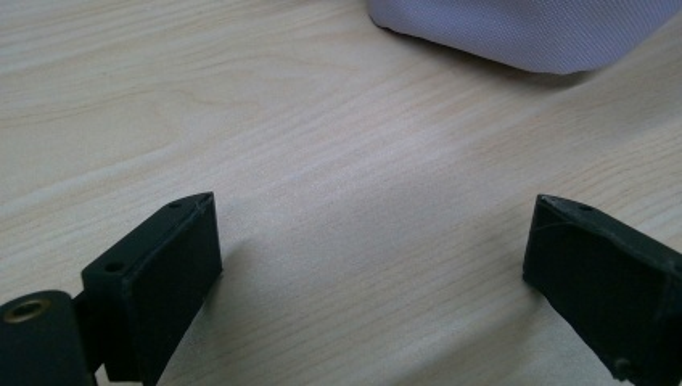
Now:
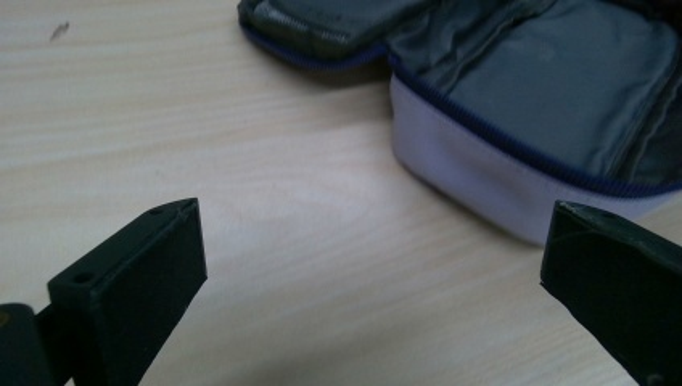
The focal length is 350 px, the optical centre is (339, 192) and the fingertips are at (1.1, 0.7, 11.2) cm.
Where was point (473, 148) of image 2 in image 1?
out of view
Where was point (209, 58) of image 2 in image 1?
out of view
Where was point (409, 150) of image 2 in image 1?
[389, 8]
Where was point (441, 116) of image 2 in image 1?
out of view
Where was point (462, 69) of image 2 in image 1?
out of view
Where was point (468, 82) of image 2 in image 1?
out of view
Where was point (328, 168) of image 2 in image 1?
[298, 43]
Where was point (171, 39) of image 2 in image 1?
out of view
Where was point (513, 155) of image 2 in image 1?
out of view
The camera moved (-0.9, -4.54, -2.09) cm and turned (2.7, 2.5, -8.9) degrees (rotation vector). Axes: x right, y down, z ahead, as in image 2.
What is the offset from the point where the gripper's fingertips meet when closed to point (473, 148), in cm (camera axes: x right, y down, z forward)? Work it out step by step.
Same point in image 1: out of view, so can't triangulate
Estimated depth ≈ 13.5 cm
Right of the camera = (x - centre x) * depth / focal length = (473 - 339) * 13.5 / 350 = 5.2 cm
Down from the camera = (y - centre y) * depth / focal length = (148 - 192) * 13.5 / 350 = -1.7 cm
Offset = (right, down, depth) - fingertips = (5.2, -1.7, 13.5) - (1.1, 0.7, 11.2) = (4.1, -2.4, 2.3) cm
Between the fingers? no
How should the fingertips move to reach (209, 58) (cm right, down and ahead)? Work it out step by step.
Same point in image 1: out of view, so can't triangulate
Estimated depth ≈ 19.4 cm
Right of the camera = (x - centre x) * depth / focal length = (209 - 339) * 19.4 / 350 = -7.2 cm
Down from the camera = (y - centre y) * depth / focal length = (58 - 192) * 19.4 / 350 = -7.4 cm
Offset = (right, down, depth) - fingertips = (-7.2, -7.4, 19.4) - (1.1, 0.7, 11.2) = (-8.3, -8.1, 8.2) cm
Between the fingers? no
